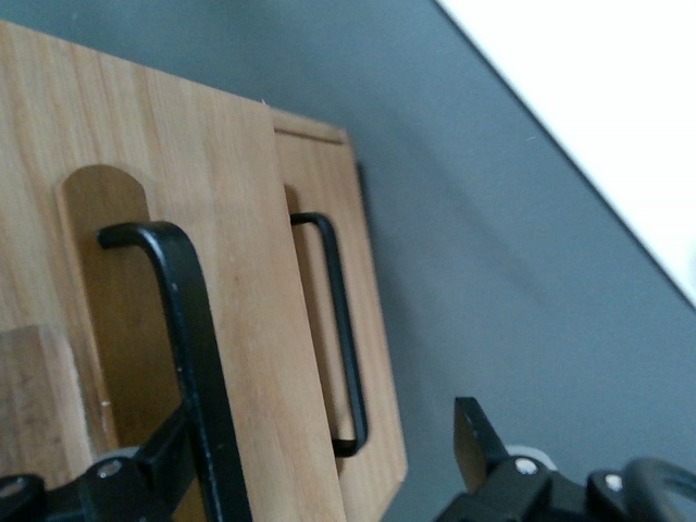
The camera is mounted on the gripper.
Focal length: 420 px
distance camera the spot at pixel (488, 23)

33 centimeters

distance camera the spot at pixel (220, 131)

21 centimeters

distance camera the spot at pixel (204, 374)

12 centimeters

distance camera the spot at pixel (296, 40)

42 centimeters

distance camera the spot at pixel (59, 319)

14 centimeters

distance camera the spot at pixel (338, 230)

35 centimeters

